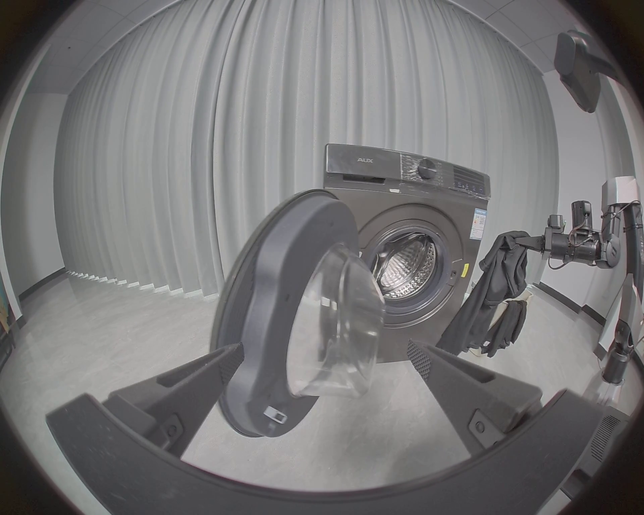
### So how far is the open door seen at 296,315 from pixel 406,325?
Just about 588 mm.

### which of pixel 406,325 and the open door seen at 296,315 does the camera see from farther away
That's pixel 406,325.

### Is pixel 290,309 further back in the scene than pixel 424,167? Return a boolean.
false

### Which is closer: pixel 445,224, pixel 193,302?
I'd say pixel 445,224.

### closer one? pixel 316,99 / pixel 432,168
Looks like pixel 432,168.

### Estimate the true distance between pixel 193,302 and pixel 432,168.
It's about 1491 mm.

### what's the real distance pixel 316,99 to pixel 424,167
The distance is about 776 mm.

